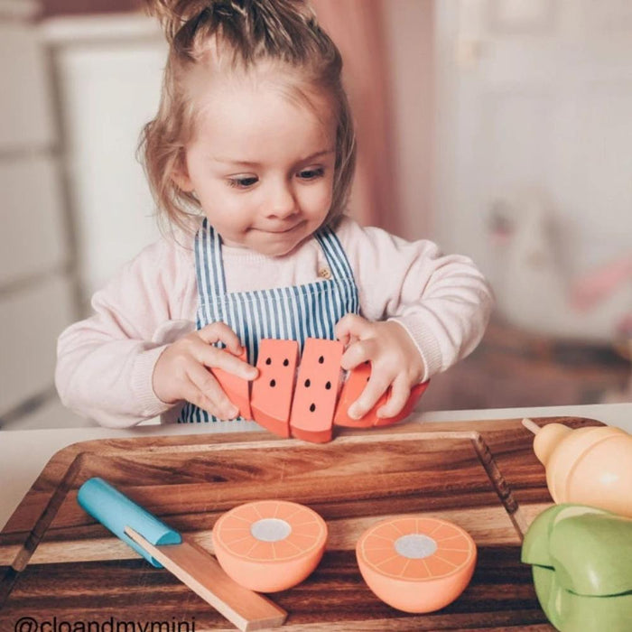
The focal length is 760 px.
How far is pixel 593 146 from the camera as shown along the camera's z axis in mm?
2318

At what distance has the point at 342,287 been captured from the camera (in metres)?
0.82

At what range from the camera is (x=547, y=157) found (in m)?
2.35

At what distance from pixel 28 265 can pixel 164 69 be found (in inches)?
49.3

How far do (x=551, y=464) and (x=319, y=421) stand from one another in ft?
0.60

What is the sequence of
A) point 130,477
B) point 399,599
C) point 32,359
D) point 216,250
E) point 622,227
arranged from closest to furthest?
point 399,599
point 130,477
point 216,250
point 32,359
point 622,227

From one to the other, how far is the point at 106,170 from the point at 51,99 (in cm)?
21

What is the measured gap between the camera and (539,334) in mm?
2410

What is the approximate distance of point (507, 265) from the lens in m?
2.38

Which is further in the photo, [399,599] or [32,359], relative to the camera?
[32,359]

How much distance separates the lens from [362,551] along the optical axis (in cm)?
47

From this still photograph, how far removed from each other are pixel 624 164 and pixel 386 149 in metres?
0.72

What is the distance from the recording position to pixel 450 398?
2.27 metres

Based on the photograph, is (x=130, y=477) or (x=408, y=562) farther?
(x=130, y=477)

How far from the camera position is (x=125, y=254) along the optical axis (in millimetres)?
2047

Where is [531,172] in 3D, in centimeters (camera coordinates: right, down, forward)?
(67, -44, 237)

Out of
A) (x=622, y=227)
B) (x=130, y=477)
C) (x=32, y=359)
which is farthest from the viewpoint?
(x=622, y=227)

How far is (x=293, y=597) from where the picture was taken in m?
0.47

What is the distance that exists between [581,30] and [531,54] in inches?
6.2

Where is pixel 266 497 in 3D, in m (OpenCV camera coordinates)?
(-0.04, 0.14, 0.58)

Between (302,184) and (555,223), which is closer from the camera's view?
(302,184)

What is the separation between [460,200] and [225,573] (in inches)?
82.8

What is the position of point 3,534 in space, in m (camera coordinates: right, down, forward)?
(-0.22, 0.16, 0.54)
